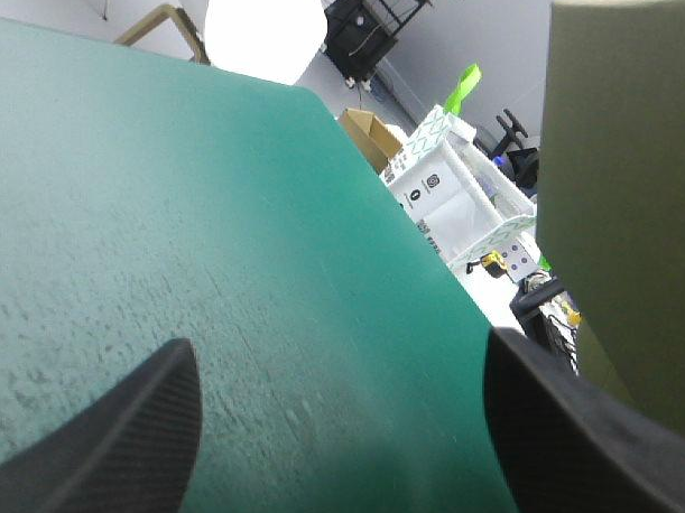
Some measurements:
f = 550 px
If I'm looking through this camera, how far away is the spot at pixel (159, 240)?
45.6 cm
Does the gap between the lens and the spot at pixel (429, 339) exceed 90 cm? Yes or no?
No
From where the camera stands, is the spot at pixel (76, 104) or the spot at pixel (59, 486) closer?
The spot at pixel (59, 486)
